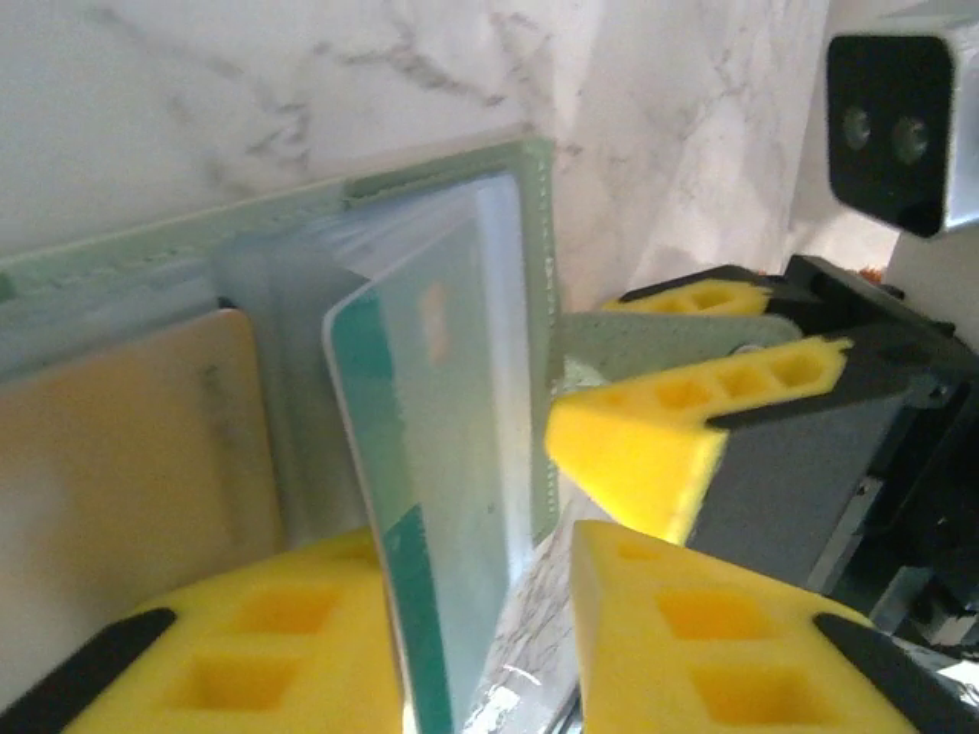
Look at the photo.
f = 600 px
Measured along the approach axis, the fingertips are short of the teal-blue card at 445,461 by 0.4 in.
Relative to where the jaws point in the wrist view, the teal-blue card at 445,461 is 0.4 in up.
Lining up the fingers on the tan-gold card at 107,461 means moving them 1.7 in left and 1.2 in up.
Along the camera's viewing axis, the tan-gold card at 107,461 is 2.6 in out.
